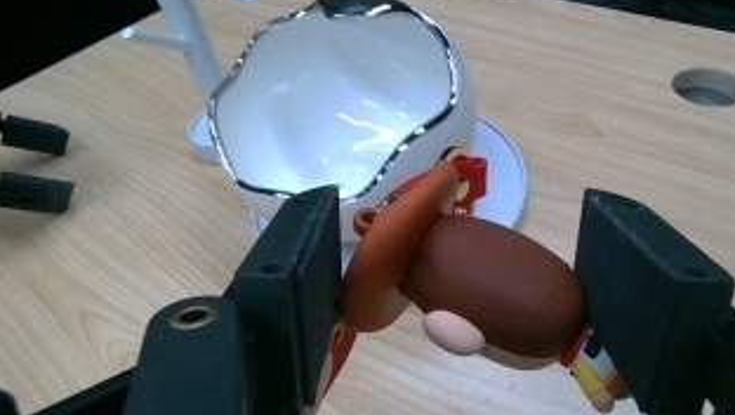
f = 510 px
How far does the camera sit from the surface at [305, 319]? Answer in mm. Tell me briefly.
73 millimeters from the camera.
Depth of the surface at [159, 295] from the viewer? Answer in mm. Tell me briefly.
Estimated at 305 millimeters.
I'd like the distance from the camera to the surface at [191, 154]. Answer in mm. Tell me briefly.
395 millimeters, roughly.
